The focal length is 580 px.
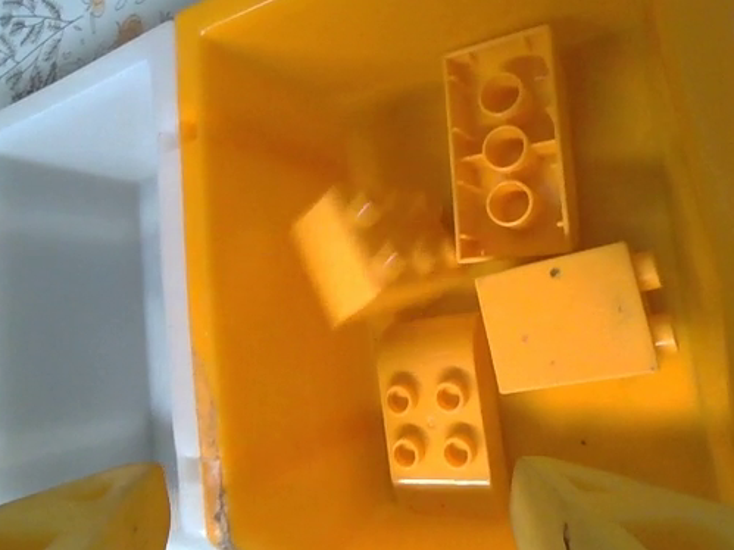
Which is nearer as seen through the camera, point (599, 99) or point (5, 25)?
point (599, 99)

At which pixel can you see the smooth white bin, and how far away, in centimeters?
(63, 312), 23.4 centimeters

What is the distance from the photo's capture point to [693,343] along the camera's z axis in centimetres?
15.9

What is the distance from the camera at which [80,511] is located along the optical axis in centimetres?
7.2

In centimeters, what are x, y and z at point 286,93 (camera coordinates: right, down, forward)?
(-2.5, -5.7, 17.7)

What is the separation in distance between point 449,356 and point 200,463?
3.02 inches

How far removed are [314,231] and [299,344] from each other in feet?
0.113

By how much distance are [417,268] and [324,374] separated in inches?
1.76

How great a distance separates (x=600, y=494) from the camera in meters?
0.078

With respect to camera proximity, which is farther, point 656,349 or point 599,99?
point 599,99

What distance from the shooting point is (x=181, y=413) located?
15.0 centimetres

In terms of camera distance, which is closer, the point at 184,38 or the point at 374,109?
the point at 184,38

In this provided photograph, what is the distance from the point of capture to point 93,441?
0.238m

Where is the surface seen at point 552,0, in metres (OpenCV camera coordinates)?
(0.047, -0.069, 0.146)

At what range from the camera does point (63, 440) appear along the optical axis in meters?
0.227

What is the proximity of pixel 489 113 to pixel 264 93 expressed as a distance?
0.219ft

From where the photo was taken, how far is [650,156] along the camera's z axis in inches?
6.53

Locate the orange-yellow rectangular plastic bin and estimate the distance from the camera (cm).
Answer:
(193, 283), 14.9 cm

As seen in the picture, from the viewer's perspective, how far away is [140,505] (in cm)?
8.2
